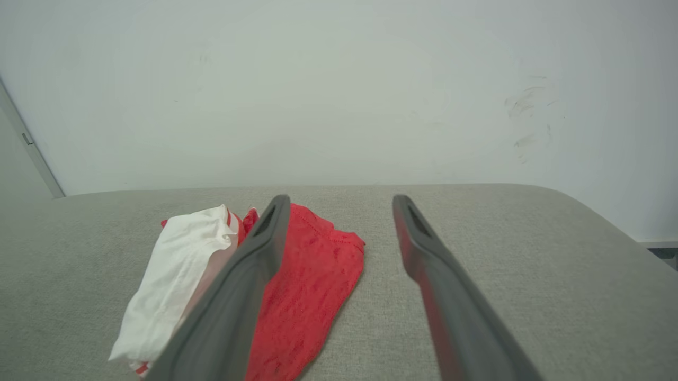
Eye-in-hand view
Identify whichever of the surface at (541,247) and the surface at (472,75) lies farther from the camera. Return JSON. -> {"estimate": "surface at (472,75)"}
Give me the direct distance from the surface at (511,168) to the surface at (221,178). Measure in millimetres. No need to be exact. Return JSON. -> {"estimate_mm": 765}
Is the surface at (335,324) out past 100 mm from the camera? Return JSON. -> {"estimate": true}
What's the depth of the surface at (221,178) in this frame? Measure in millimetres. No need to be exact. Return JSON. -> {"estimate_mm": 735}
